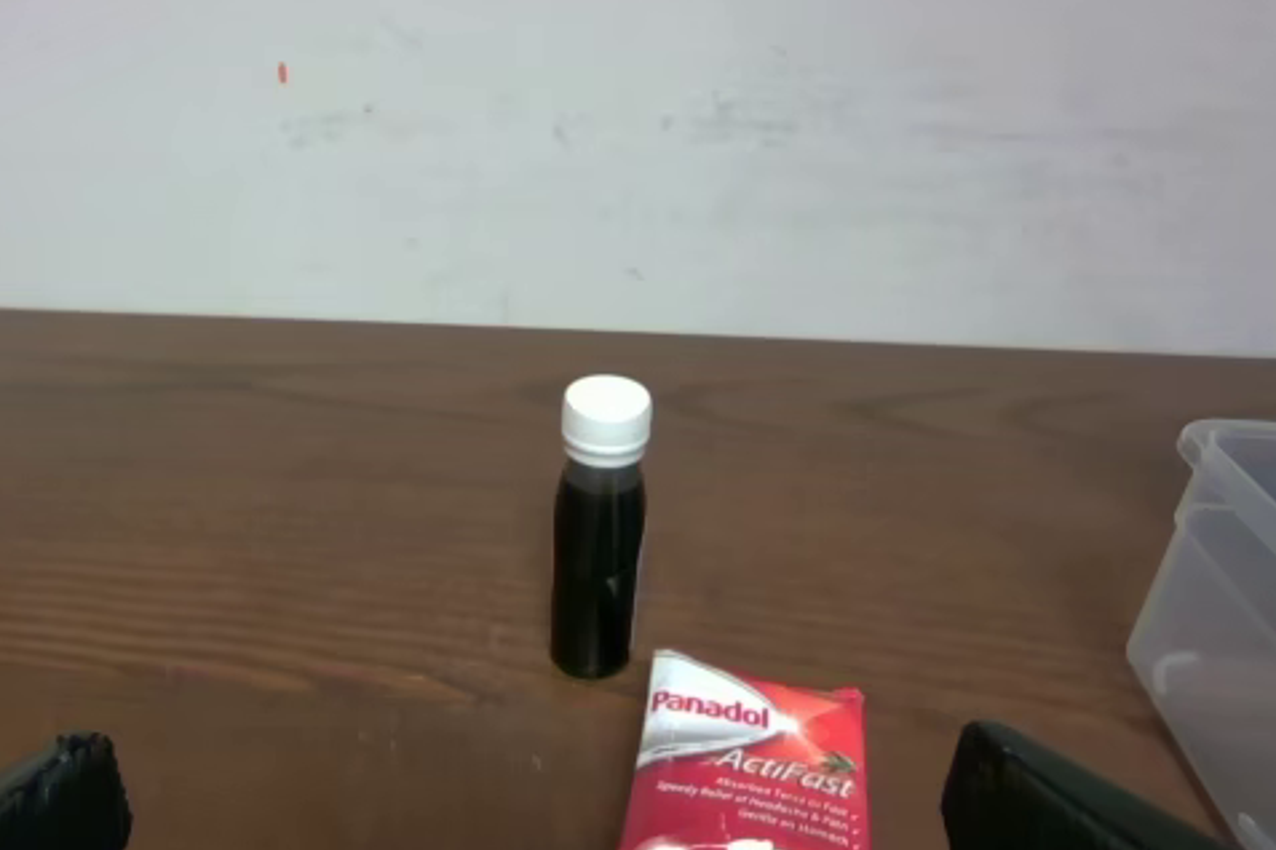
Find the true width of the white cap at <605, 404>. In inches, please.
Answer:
1.1 in
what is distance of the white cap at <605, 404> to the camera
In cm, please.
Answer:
28.5 cm
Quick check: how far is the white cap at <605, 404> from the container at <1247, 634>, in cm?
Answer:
21.9 cm
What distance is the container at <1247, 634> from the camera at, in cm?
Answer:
27.6 cm
